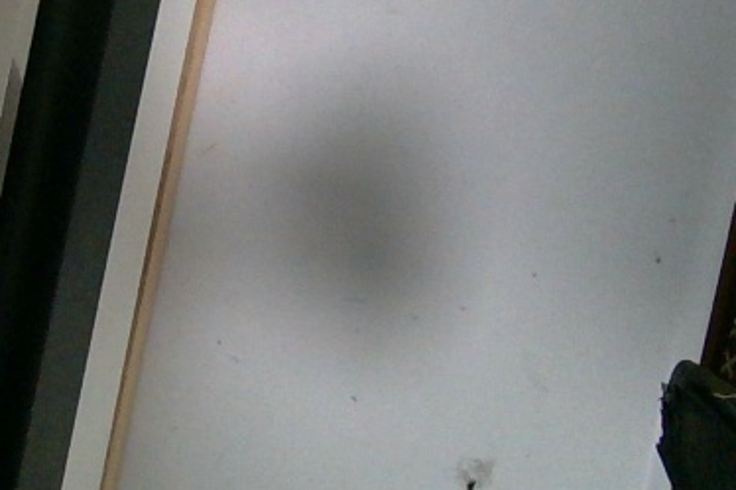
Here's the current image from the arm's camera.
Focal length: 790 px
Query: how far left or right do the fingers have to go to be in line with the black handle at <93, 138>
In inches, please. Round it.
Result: Left 1 in.
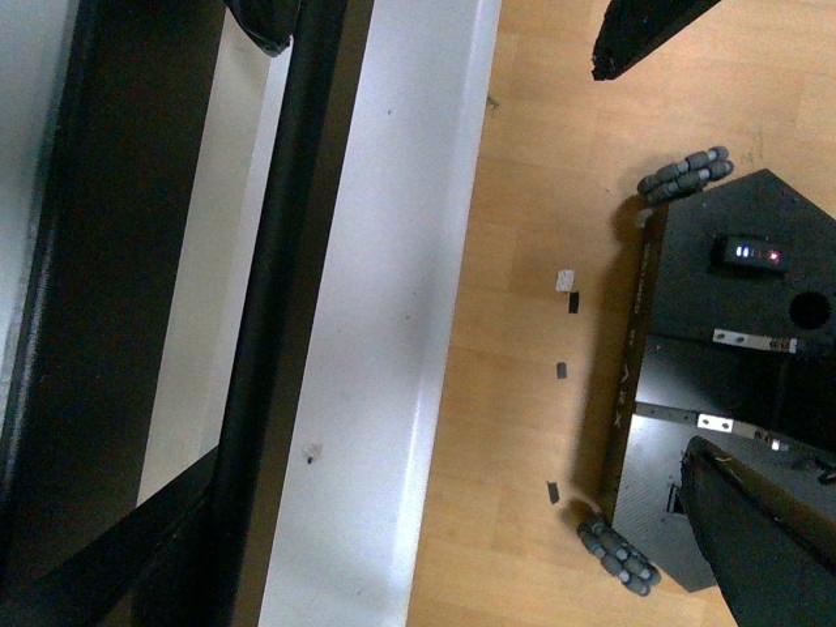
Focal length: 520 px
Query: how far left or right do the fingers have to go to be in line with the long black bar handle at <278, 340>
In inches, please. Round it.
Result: Left 1 in.
